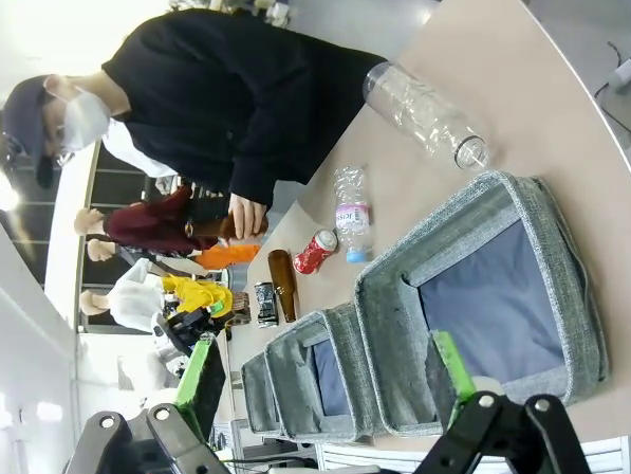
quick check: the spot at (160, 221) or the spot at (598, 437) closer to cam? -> the spot at (598, 437)
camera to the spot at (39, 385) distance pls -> approx. 3.01 metres
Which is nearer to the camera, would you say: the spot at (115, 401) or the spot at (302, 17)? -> the spot at (302, 17)
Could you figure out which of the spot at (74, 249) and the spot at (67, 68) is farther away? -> the spot at (74, 249)
